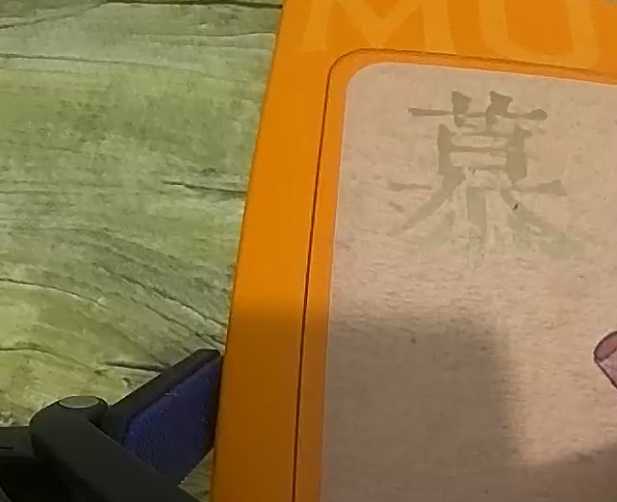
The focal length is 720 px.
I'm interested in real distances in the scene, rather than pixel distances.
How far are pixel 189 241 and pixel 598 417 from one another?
0.584 feet

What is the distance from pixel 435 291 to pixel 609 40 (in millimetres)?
85

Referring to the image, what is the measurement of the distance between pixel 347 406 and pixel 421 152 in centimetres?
5.9

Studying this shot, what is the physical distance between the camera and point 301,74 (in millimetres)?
169

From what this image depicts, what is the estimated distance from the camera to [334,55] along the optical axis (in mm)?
171

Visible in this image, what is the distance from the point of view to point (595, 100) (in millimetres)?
163

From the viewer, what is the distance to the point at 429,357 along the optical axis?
13.9 centimetres

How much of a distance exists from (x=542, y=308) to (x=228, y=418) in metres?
0.067

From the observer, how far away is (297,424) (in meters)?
0.134

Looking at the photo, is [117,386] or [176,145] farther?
[176,145]

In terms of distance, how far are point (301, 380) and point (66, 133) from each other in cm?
20.5

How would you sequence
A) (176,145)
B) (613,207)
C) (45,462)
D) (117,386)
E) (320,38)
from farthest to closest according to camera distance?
(176,145) → (117,386) → (320,38) → (613,207) → (45,462)

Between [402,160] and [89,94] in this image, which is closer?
[402,160]

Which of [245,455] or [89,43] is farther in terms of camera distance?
[89,43]

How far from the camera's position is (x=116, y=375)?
252 mm

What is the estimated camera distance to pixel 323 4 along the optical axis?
0.178 m

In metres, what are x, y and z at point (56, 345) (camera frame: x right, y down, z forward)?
(-0.095, 0.036, 0.258)

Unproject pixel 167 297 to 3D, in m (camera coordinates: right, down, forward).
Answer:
(-0.052, 0.017, 0.264)

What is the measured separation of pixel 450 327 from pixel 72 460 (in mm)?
81

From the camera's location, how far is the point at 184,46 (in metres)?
0.316

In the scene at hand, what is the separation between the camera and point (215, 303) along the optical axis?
262mm

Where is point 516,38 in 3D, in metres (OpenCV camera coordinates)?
(0.051, -0.054, 0.171)

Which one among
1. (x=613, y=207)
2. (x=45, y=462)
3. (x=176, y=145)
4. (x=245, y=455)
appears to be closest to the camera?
(x=45, y=462)
